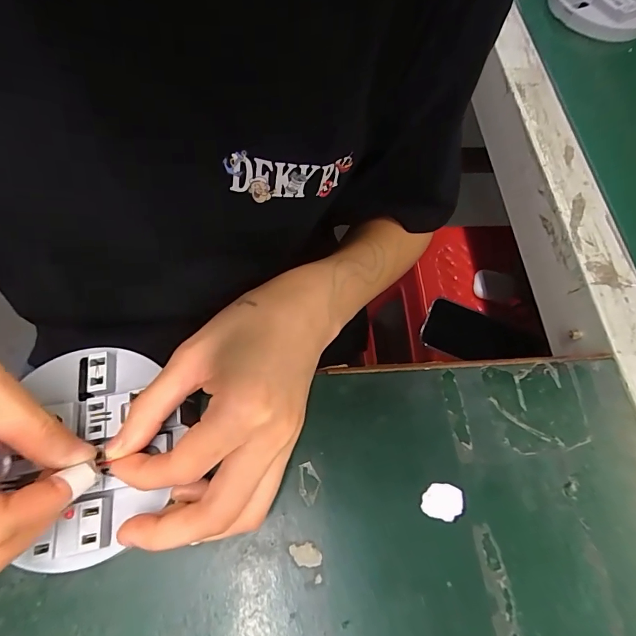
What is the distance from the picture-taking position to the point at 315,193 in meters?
0.25

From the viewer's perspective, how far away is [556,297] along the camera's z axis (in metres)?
0.30

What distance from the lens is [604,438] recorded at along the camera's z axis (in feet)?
0.73

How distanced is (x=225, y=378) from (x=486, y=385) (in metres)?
0.15

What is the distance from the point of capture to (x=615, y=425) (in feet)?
0.74

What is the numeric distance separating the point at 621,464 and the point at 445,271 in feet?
1.35

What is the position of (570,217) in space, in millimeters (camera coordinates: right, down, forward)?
(184, -75, 285)

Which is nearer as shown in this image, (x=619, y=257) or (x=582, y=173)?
(x=619, y=257)

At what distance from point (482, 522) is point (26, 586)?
223mm

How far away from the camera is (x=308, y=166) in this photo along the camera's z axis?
0.23 m

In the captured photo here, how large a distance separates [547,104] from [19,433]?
1.379 ft

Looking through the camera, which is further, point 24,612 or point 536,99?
point 536,99

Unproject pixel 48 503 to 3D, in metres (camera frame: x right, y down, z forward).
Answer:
(-0.108, 0.073, 0.167)

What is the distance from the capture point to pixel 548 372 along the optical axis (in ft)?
0.78

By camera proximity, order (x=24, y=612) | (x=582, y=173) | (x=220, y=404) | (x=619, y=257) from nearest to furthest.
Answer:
(x=220, y=404), (x=24, y=612), (x=619, y=257), (x=582, y=173)

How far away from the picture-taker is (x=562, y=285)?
28.9cm

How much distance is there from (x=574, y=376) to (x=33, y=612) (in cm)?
30.2

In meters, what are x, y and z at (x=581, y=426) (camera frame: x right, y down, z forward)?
(0.148, 0.060, 0.226)

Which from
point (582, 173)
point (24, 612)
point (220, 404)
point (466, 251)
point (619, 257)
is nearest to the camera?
point (220, 404)

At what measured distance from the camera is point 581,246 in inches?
10.83

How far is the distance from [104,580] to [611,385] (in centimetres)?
29.1

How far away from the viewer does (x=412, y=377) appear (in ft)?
0.79

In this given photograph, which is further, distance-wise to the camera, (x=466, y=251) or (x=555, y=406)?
(x=466, y=251)
